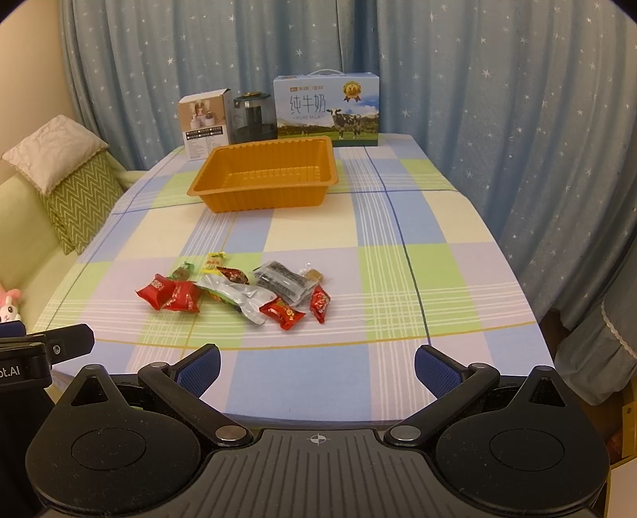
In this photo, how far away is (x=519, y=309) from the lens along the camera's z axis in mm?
343

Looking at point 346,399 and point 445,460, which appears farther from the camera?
point 346,399

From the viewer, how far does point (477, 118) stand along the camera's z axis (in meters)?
0.768

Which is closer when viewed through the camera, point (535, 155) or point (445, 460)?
point (445, 460)

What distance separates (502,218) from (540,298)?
414mm

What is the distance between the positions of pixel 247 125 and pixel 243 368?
65.6 centimetres

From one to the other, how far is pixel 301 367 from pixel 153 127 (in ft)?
4.675

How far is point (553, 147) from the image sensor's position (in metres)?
0.745

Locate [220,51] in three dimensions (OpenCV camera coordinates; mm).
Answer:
(-361, -835, 837)

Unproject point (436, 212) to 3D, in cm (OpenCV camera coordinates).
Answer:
(22.3, -11.9, 52.1)

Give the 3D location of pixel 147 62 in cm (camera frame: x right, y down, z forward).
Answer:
(-77.8, -97.5, 93.6)

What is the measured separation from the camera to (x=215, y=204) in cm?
52.5

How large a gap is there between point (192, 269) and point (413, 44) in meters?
0.891

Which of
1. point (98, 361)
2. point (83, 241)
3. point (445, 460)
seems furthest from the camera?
point (83, 241)

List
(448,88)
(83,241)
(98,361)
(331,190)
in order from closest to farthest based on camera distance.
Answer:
(98,361)
(331,190)
(448,88)
(83,241)

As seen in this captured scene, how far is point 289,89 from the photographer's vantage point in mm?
661

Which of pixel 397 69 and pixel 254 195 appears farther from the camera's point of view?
pixel 397 69

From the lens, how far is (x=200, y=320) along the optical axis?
36.5 cm

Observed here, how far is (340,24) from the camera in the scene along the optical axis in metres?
0.651

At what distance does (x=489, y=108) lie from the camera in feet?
2.379

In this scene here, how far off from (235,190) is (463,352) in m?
0.427

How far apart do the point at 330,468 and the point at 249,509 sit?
0.057 feet

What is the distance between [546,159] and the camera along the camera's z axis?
78.9 cm
